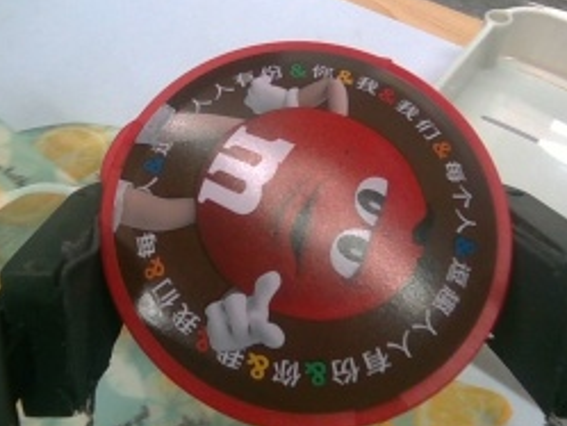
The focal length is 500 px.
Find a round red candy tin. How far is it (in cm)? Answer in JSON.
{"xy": [308, 224], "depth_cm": 7.8}
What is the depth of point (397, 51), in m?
0.355
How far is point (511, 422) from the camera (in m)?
0.213
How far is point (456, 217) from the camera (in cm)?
7.8
